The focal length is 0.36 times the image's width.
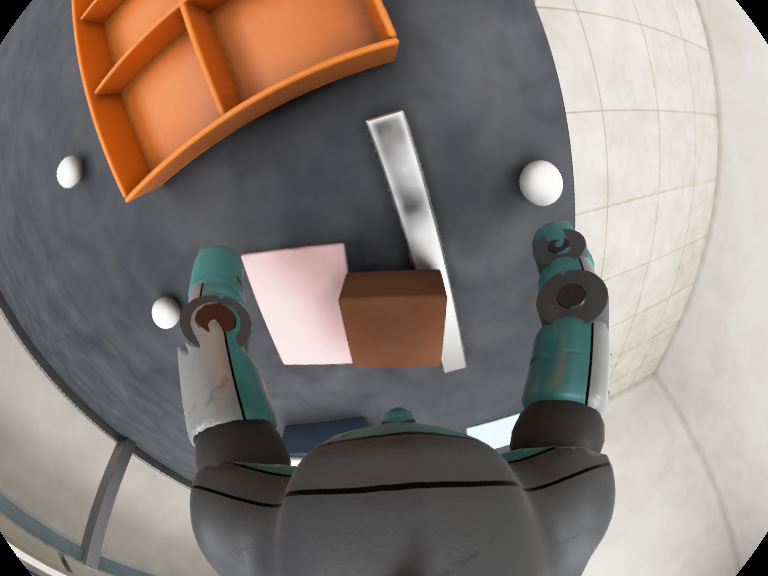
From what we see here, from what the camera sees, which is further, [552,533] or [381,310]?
[381,310]

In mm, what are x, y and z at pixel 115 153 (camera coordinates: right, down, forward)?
(-133, -67, 77)

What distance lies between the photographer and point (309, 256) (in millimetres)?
139

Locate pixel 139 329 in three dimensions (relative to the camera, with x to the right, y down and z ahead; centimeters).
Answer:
(-21.7, 3.7, 17.3)

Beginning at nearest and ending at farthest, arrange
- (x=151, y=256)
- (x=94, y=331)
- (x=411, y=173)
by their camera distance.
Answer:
(x=411, y=173) < (x=151, y=256) < (x=94, y=331)

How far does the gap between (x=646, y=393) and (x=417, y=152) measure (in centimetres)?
340.0

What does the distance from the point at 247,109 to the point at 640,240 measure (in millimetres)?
1775

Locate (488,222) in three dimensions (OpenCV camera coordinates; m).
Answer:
(0.054, -0.034, 0.133)

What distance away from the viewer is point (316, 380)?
201mm

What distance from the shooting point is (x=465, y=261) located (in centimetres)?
14.6

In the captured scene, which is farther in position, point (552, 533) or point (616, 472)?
point (616, 472)

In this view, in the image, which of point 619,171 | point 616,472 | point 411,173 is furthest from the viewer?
point 616,472

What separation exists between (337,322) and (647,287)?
2.06m

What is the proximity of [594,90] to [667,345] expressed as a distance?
2.59 m

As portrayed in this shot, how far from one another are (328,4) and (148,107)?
0.10m

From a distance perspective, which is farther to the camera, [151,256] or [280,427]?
[280,427]

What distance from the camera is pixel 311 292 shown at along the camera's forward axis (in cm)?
15.1

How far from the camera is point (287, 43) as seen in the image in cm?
7.9

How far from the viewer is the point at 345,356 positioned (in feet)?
0.59

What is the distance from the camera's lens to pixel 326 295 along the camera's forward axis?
0.501ft

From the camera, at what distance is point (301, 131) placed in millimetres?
106

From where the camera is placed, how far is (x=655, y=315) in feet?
4.51

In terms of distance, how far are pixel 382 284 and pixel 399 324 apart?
2.1 centimetres
